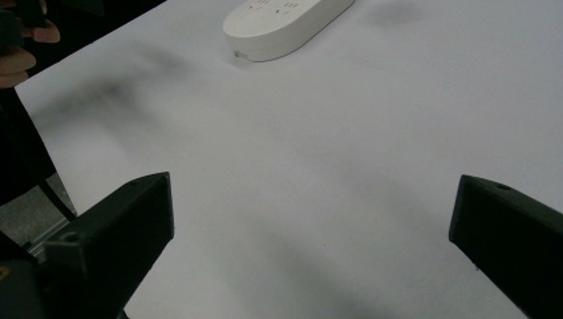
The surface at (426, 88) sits 21.7 centimeters from the camera.
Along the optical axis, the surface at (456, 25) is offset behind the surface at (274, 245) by 7.7 centimeters.
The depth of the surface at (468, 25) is 24.7 centimeters.
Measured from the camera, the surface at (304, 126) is 22.7 centimeters away.
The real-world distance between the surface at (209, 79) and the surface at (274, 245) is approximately 20.8 centimeters.
